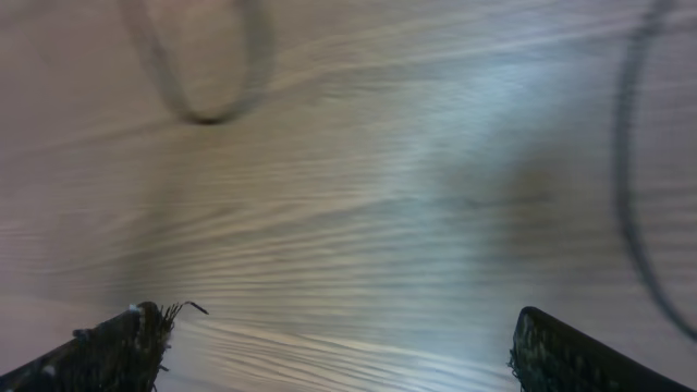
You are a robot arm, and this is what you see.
The range from the camera to the spot at (383, 247) is twenty-eight centimetres.
The estimated depth of the spot at (488, 144) from the camera is twenty-three centimetres.
Between the spot at (326, 236) and the spot at (642, 235), the one that lies farther from the camera is the spot at (326, 236).
When the spot at (383, 266) and the spot at (235, 233) are compared by distance to the camera, the closer is the spot at (383, 266).
The vector from the spot at (173, 25) to the spot at (383, 266) has a length of thirty centimetres.
Relative to the camera, the spot at (173, 25) sits at a depth of thirty-three centimetres.
As the crow flies, the spot at (488, 144) to the spot at (326, 236) is fourteen centimetres.
The vector from the spot at (235, 233) to the spot at (642, 235) has a length of thirty-one centimetres.
